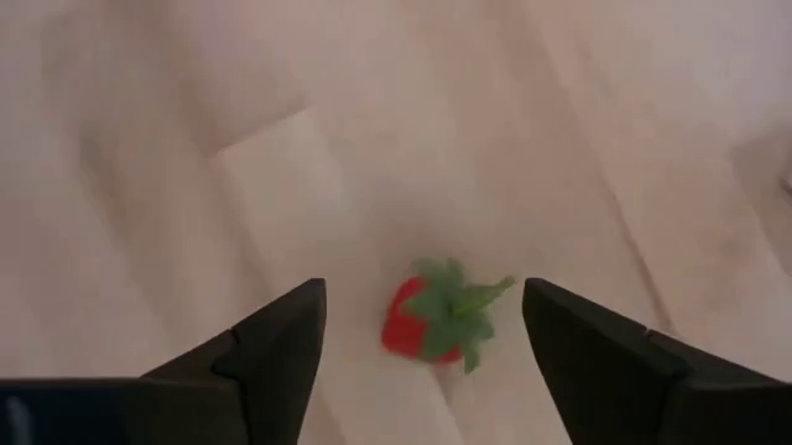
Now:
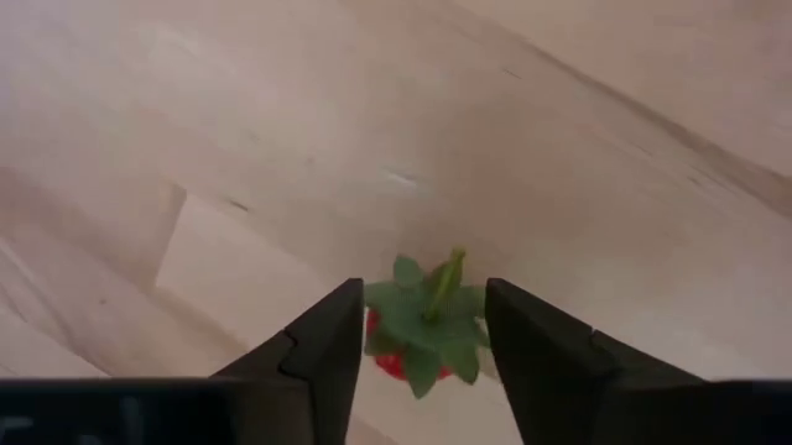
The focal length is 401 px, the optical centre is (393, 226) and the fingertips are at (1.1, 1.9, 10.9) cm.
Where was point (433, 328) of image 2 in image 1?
[457, 321]
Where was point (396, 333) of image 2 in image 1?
[423, 313]
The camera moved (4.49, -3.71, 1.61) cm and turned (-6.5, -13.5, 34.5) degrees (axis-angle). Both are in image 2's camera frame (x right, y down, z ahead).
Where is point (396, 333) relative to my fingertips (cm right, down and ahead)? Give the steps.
Match in image 1: (423, 313)
Lens distortion: small
Corrected for the turn = (423, 313) rotated by (6.5, 13.5, -34.5) degrees = (548, 210)
Shift in x = 548 - 396 = 152 px
Pixels from centre = 548 - 393 = 155 px
Depth = (focal length * move right - pixels from centre * move ahead) / shift = (401 * 4.49 - 155 * 1.61) / 152 = (1800.49 - 249.55) / 152 = 1550.94 / 152 = 10.2 cm
Right of the camera = (x - centre x) * depth / focal length = (396 - 393) * 10.2 / 401 = 0.1 cm
Down from the camera = (y - centre y) * depth / focal length = (333 - 226) * 10.2 / 401 = 2.7 cm
Offset = (right, down, depth) - fingertips = (0.1, 2.7, 10.2) - (1.1, 1.9, 10.9) = (-1.0, 0.8, -0.7) cm
Between the fingers? yes
